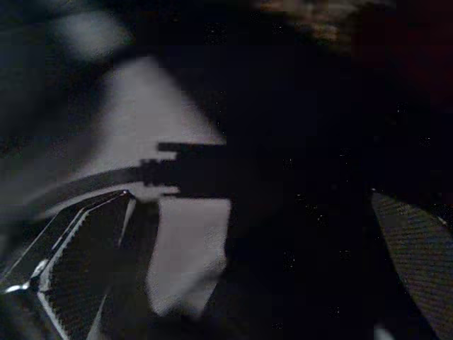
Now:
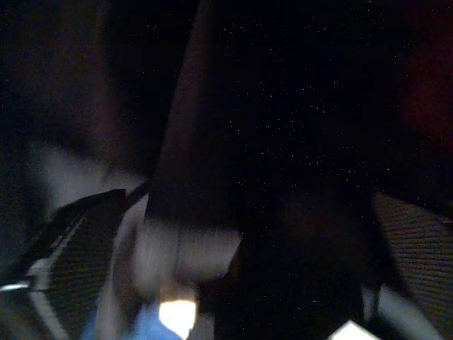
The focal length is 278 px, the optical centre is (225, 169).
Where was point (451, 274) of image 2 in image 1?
on the gripper
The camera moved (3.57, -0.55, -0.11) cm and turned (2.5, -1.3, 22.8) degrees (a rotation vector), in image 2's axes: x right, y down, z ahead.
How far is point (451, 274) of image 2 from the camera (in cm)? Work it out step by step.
Match in image 1: it moves with the camera, so can't triangulate
Depth by eye: about 6.7 cm
